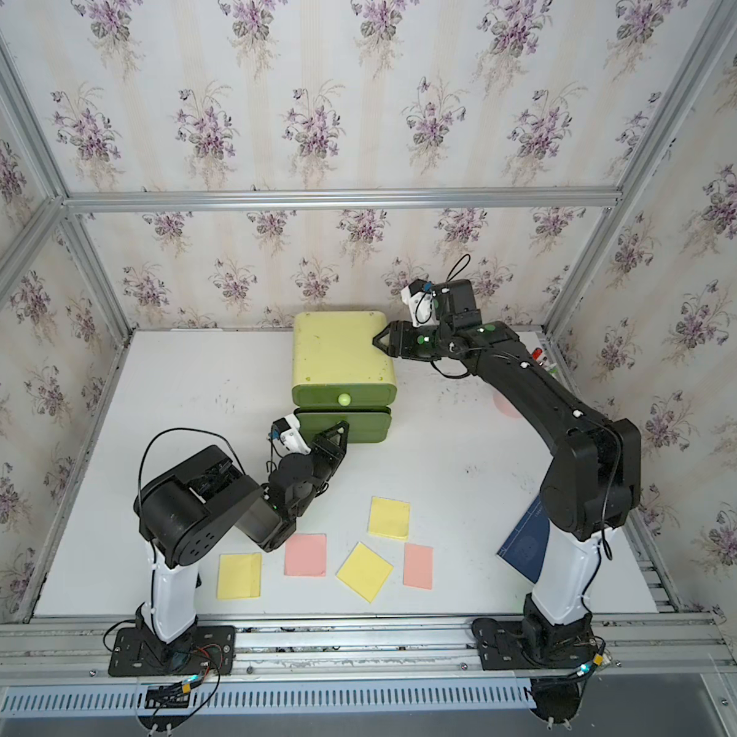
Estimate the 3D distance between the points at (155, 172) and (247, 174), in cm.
18.9
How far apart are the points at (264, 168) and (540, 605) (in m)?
0.93
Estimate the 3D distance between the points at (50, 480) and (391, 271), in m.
0.91
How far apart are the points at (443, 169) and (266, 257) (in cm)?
44.8
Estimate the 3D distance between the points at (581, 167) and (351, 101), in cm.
50.5
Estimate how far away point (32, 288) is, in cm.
89.7
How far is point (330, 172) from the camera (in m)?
0.95
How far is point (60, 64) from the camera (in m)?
0.79
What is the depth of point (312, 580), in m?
0.83
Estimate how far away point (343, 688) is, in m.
0.72
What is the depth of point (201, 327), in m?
1.26
